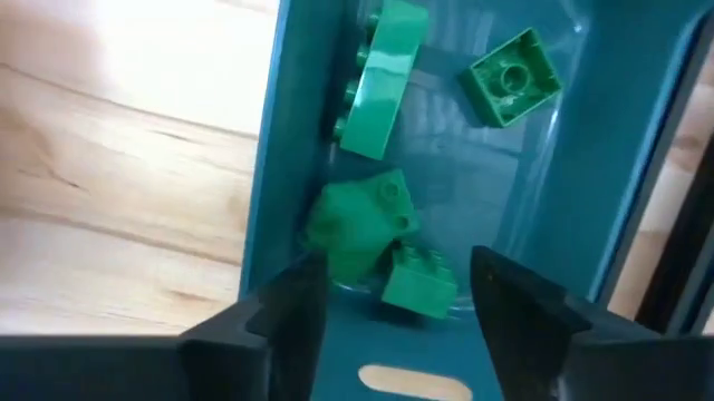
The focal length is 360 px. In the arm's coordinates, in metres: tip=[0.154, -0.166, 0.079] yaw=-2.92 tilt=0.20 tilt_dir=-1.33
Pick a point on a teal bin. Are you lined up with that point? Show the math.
Teal bin: pixel (625, 145)
Spot straight below the gripper: (385, 223)
Gap right in the picture: about 0.099 m
Gap up in the picture: about 0.036 m
Picture right, in the arm's axes = (cos(yaw), sin(yaw)) = (cos(-2.92), sin(-2.92)) = (-0.976, -0.220)
Picture up, in the arm's axes = (-sin(yaw), cos(yaw)) = (0.220, -0.976)
Move = gap right * picture right + gap up * picture up = 0.099 * (-0.976, -0.220) + 0.036 * (0.220, -0.976) = (-0.089, -0.057) m
Goal = tip + move = (0.154, -0.166) + (-0.089, -0.057) = (0.065, -0.223) m
Length of the move = sqrt((-0.089)^2 + (-0.057)^2) = 0.106 m
Lined up (within 0.02 m)? 0.106 >= 0.02, so no
